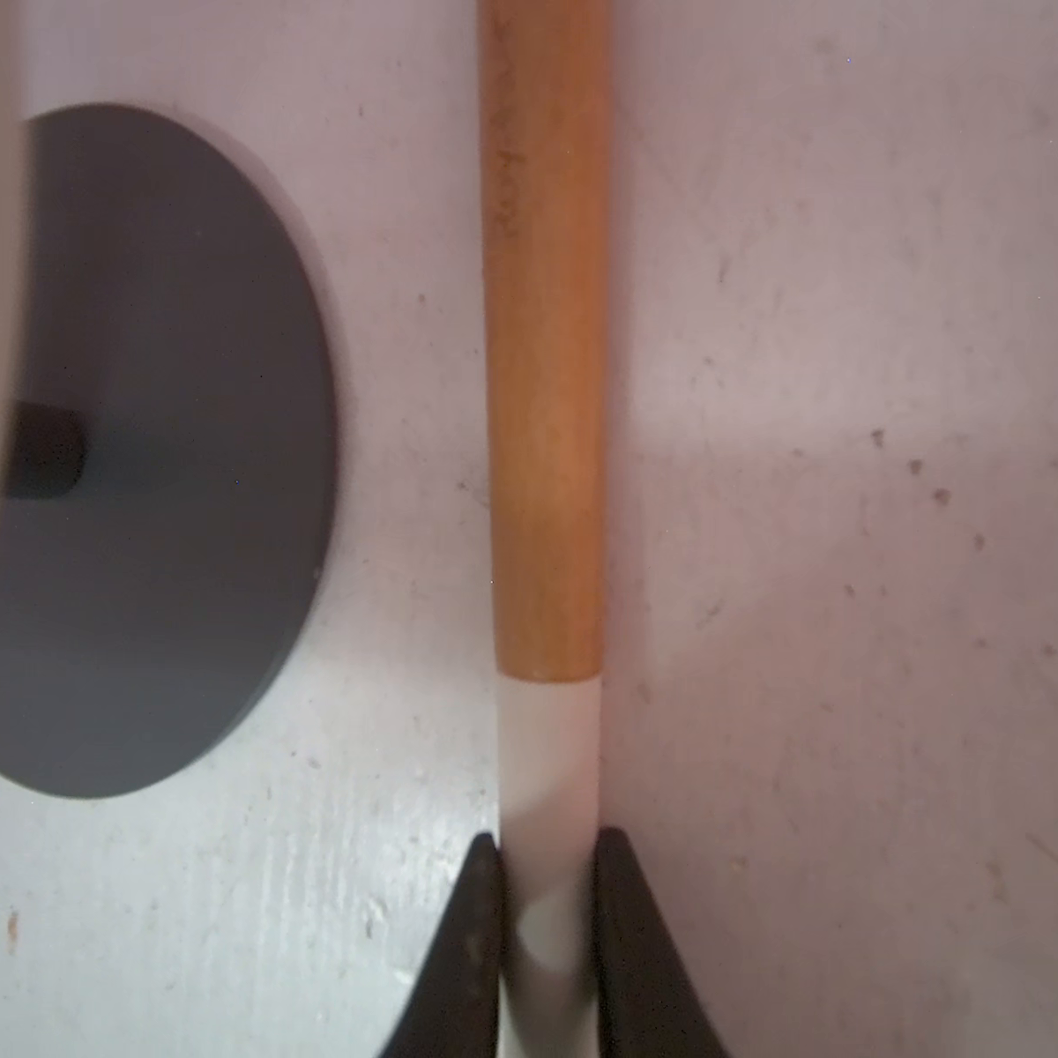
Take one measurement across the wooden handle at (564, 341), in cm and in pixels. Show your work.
Real span ≈ 1.7 cm
Endpoints: (487, 341), (606, 341)
Span in pixels = 606 − 487 = 119 px
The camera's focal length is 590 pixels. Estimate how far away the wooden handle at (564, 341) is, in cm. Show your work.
Distance = focal length × real span ÷ span in pixels = 590 × 1.7 ÷ 119 = 8.4 cm
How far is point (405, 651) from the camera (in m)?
0.110
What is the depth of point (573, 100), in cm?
7.9
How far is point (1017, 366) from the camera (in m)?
0.084
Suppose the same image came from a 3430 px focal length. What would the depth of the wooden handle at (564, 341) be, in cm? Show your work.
Distance = focal length × real span ÷ span in pixels = 3430 × 1.7 ÷ 119 = 49.0 cm
